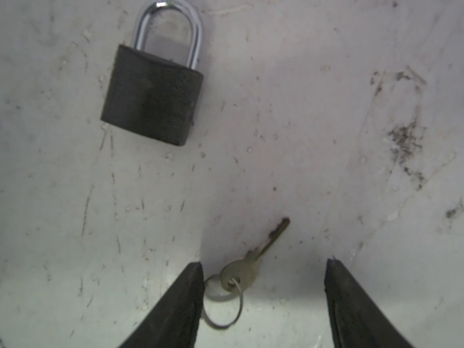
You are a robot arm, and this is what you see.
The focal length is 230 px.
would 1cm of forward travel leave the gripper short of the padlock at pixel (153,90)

Yes

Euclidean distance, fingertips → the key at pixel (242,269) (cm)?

Estimated at 1cm.

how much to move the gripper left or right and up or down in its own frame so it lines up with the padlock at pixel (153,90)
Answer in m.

It's 0.04m to the left and 0.07m up in the gripper's frame.

